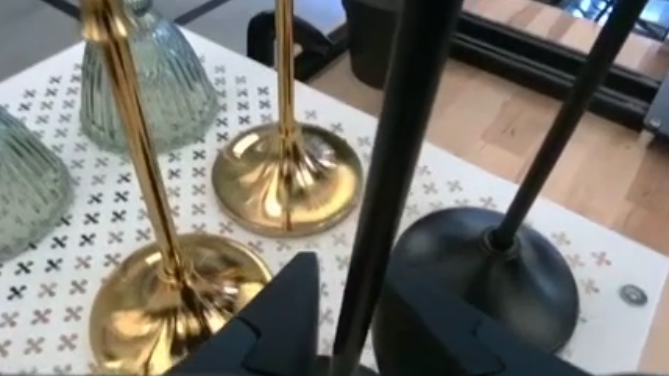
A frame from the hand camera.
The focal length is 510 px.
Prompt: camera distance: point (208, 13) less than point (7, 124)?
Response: No

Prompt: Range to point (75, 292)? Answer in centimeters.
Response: That's 18.3 centimeters.

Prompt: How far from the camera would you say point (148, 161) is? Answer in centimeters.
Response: It's about 12.6 centimeters away.

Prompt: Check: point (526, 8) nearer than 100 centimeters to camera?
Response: Yes

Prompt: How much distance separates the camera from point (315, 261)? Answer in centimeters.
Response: Somewhere near 10.1 centimeters.

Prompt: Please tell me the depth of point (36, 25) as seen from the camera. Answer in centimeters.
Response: Depth: 224.4 centimeters.

